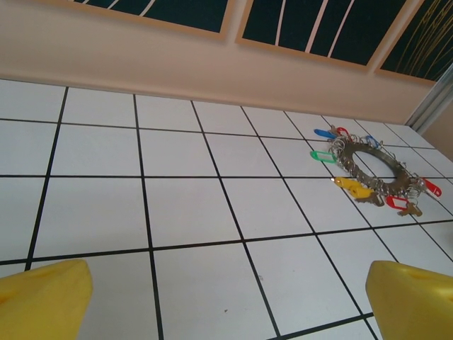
In this image, is the key at (375, 198) less than 20 centimeters from the tips of the fingers? (Y/N)

N

